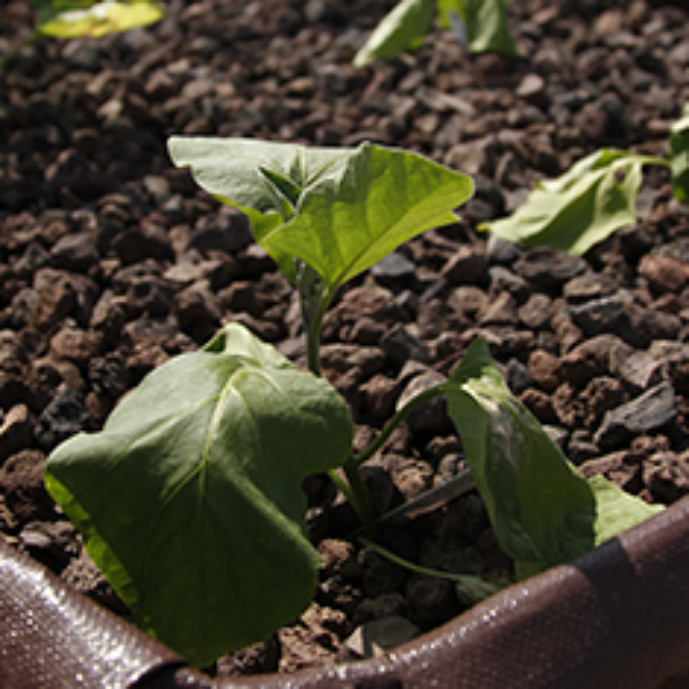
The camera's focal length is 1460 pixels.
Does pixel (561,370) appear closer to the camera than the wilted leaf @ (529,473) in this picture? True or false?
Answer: False
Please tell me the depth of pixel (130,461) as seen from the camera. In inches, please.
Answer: 21.3 in
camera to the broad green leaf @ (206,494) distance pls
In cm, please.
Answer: 53.5 cm
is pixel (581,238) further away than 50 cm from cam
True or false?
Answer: True
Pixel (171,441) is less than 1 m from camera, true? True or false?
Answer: True
